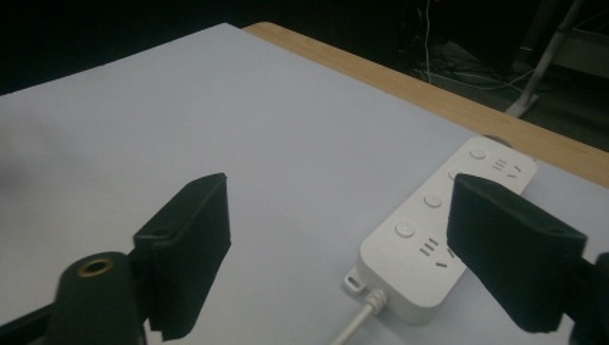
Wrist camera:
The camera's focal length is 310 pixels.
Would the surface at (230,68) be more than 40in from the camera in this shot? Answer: No
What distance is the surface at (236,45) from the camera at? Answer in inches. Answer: It's about 22.6in away.
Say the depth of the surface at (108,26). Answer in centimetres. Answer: About 60.6cm from the camera.
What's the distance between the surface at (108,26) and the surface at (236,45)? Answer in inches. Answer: My estimate is 10.4in.
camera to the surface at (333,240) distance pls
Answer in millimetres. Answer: Maybe 278mm.
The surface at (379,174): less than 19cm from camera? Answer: No
